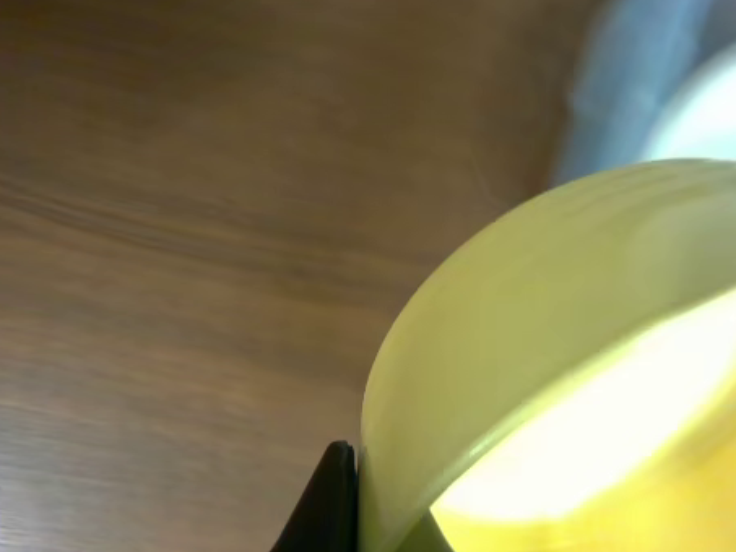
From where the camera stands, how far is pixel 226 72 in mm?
331

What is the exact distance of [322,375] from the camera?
32.5 cm

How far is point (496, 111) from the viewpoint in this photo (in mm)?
351

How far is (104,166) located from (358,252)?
0.532 ft

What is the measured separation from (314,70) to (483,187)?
13.2 centimetres

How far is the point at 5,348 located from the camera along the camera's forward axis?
30.4cm

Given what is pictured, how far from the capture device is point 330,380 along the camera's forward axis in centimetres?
32.5

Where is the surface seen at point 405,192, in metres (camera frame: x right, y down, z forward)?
(0.024, -0.054, 0.340)

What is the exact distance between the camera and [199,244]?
0.322m

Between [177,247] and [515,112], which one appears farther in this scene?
[515,112]

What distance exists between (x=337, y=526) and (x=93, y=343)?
0.962 ft

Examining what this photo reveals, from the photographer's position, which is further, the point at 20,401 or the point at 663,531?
the point at 20,401

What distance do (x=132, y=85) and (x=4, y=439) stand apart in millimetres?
223

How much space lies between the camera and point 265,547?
1.028 ft

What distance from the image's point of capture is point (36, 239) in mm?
310

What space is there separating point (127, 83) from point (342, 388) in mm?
229

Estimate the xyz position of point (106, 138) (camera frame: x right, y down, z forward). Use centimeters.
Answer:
(-15.9, -8.3, 31.9)

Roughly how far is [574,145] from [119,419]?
33.7 centimetres

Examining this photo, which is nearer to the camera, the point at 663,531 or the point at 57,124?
the point at 663,531

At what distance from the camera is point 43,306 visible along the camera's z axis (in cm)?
30.8

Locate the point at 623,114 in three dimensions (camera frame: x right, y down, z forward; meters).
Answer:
(0.175, -0.111, 0.361)
